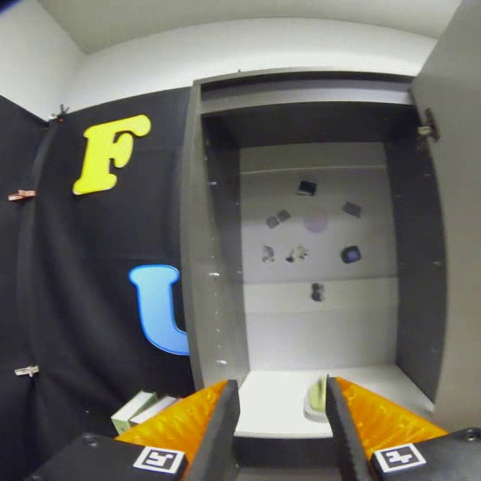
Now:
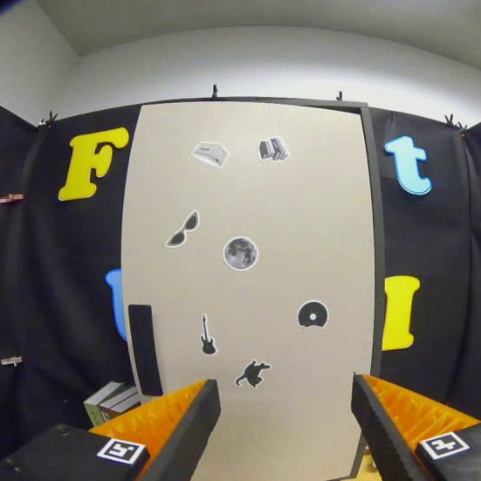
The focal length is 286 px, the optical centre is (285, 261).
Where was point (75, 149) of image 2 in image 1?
[90, 140]
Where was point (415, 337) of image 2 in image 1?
hidden
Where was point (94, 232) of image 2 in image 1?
[114, 227]
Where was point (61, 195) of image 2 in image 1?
[77, 188]
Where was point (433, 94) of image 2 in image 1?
hidden
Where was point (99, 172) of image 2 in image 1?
[119, 162]
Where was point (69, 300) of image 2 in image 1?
[89, 303]
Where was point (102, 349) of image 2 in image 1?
[128, 355]
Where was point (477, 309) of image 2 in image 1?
out of view
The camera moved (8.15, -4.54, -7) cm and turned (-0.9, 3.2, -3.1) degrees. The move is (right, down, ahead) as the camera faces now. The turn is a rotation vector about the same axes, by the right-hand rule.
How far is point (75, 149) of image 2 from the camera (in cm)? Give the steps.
Same point in image 1: (90, 140)
Lens distortion: too large to triangulate
Depth by eye ≈ 68.7 cm
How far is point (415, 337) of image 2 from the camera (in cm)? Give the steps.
Same point in image 1: hidden, so can't triangulate
Depth by eye ≈ 89.1 cm
